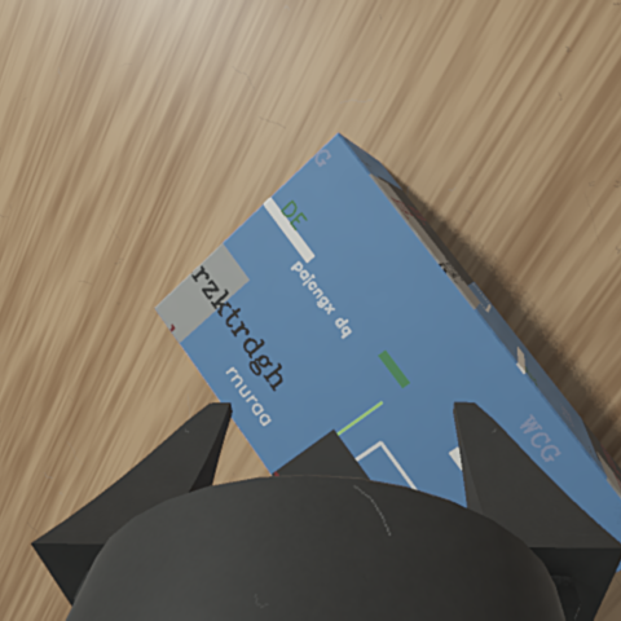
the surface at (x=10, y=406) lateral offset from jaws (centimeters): 25.1 to the left
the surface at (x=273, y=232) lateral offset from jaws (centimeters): 3.4 to the left
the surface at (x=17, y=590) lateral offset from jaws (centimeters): 25.7 to the left
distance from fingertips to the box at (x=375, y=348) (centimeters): 6.9
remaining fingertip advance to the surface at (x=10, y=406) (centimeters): 15.7
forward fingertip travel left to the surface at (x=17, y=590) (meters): 0.094
